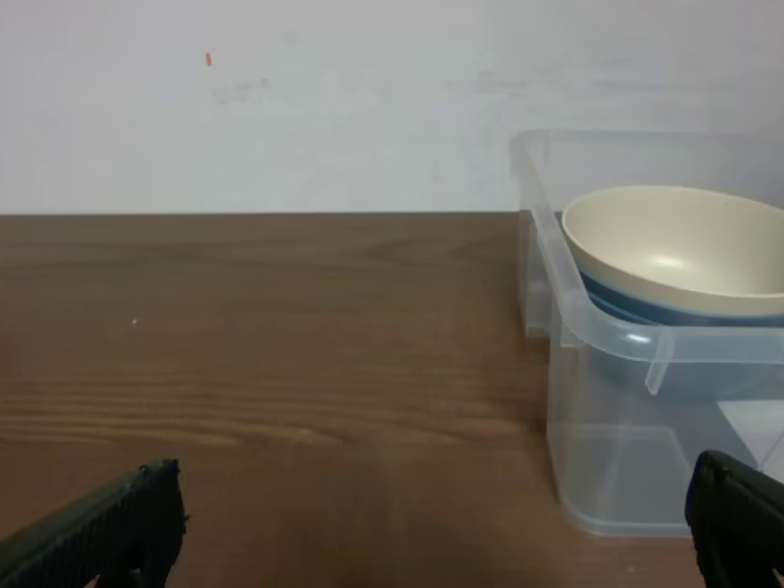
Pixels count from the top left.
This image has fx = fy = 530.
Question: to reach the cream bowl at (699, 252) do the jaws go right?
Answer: yep

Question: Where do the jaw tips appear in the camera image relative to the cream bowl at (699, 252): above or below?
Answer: below

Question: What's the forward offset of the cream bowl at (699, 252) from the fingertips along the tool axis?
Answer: 30 cm

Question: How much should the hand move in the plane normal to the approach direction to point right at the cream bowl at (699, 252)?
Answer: 21 cm right, then 8 cm down

